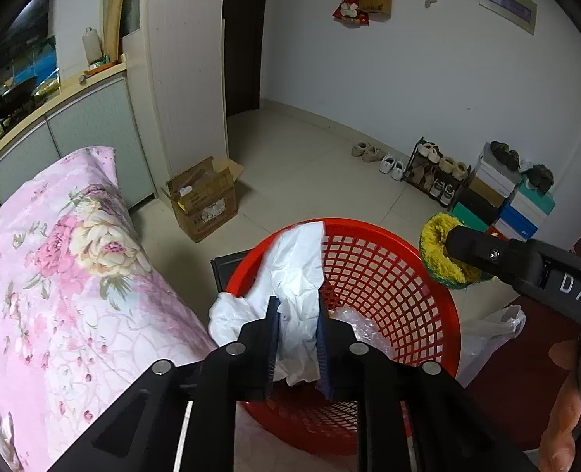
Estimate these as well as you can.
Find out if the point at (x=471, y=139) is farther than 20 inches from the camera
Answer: yes
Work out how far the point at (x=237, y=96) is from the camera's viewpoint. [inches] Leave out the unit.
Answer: 73.6
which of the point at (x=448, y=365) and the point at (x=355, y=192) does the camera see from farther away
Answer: point at (x=355, y=192)
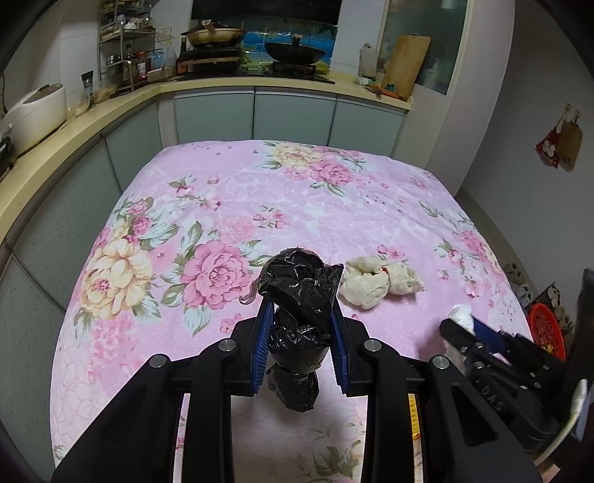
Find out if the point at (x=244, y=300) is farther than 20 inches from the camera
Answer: no
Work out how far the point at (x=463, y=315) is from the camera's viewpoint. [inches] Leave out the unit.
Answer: 6.4
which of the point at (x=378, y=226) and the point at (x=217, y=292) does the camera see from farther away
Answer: point at (x=378, y=226)
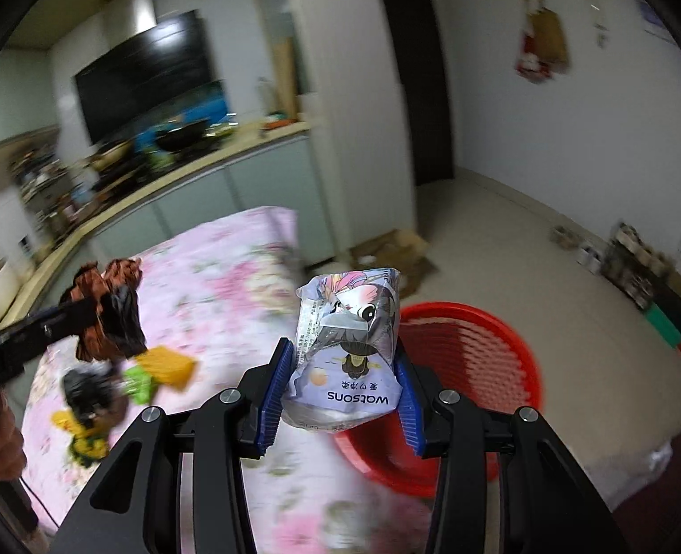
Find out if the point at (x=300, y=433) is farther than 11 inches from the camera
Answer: no
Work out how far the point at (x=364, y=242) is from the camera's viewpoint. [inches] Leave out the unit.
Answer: 46.0
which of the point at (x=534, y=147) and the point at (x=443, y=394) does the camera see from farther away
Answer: point at (x=534, y=147)
